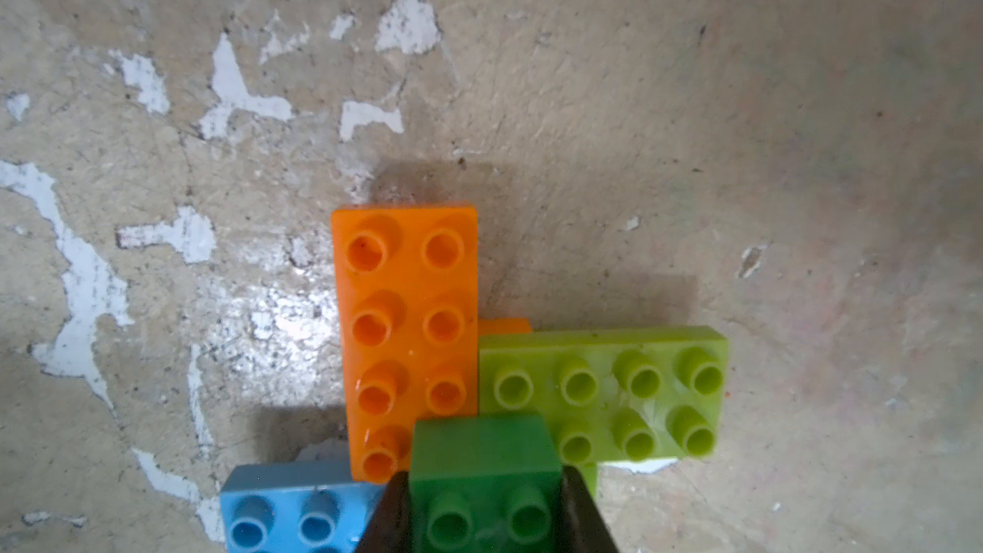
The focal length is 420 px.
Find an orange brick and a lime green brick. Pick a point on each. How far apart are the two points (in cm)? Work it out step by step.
Orange brick: at (406, 330), depth ≈ 9.6 cm
Lime green brick: at (605, 395), depth ≈ 10.5 cm
Offset in the image plane ≈ 5.1 cm
Depth offset = 10.5 - 9.6 = 0.9 cm
Straight-line distance = √(offset in the image plane² + depth offset²) = √(5.1² + 0.9²) = 5.2 cm
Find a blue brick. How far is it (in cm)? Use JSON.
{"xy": [284, 543], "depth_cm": 10.7}
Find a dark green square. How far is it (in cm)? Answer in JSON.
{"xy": [485, 530], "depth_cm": 8.7}
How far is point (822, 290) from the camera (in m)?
0.13
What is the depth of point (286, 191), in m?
0.11
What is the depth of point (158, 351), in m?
0.11
